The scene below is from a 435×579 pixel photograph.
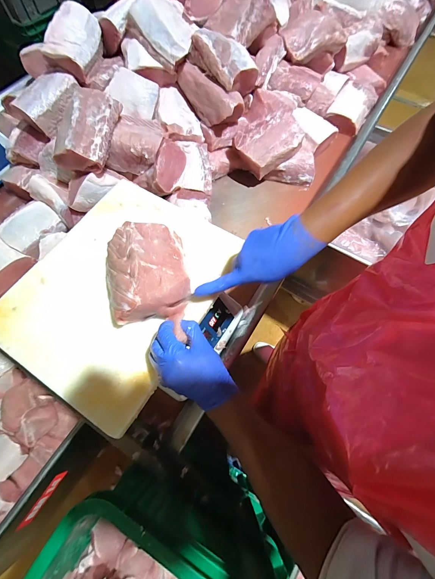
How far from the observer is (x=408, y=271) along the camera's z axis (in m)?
0.217

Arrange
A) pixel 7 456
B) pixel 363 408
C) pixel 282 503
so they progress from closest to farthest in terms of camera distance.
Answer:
pixel 363 408 < pixel 282 503 < pixel 7 456

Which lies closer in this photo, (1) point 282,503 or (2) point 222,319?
(1) point 282,503

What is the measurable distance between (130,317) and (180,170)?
17.16 inches

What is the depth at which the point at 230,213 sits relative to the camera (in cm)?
73.2

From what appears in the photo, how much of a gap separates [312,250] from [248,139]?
0.485 metres

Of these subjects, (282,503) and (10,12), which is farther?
(10,12)

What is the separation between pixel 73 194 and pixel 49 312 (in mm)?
331

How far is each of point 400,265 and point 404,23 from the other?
4.461 feet

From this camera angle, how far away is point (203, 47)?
0.630 m

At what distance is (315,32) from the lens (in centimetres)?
75.4

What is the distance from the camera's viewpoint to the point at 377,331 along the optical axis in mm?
206

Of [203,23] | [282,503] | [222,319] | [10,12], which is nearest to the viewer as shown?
[282,503]

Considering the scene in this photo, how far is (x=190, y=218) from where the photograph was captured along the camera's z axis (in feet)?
2.109

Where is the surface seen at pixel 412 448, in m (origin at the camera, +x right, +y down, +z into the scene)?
(0.099, 0.081, 0.136)

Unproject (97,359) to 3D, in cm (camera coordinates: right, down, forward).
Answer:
(-18.5, 10.8, 41.1)

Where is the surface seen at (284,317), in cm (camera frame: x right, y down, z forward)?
(36.6, 15.3, 146.7)

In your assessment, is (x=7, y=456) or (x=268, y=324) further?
(x=268, y=324)

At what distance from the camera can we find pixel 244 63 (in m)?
0.621

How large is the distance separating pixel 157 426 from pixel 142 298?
287mm

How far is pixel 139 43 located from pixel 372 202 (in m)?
0.695

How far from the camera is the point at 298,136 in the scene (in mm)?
691

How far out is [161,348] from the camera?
35.0 centimetres
